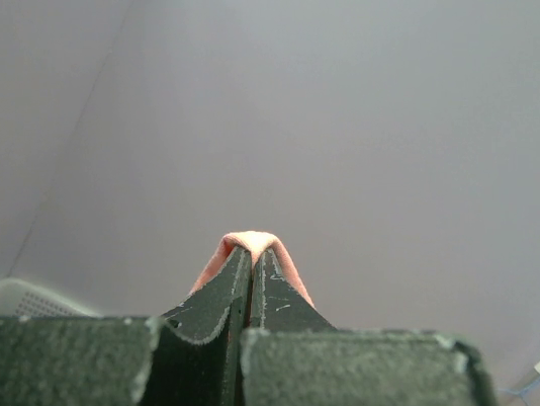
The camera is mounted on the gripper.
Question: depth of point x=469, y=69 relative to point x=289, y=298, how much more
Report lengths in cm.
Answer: It's 56.4cm deeper.

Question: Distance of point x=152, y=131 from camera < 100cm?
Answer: yes

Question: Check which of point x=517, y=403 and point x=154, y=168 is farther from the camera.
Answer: Point x=517, y=403 is the more distant one.

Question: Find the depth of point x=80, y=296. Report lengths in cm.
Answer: Point x=80, y=296 sits about 81.4cm away.

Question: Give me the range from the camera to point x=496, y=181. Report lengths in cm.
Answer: Around 71.5cm.

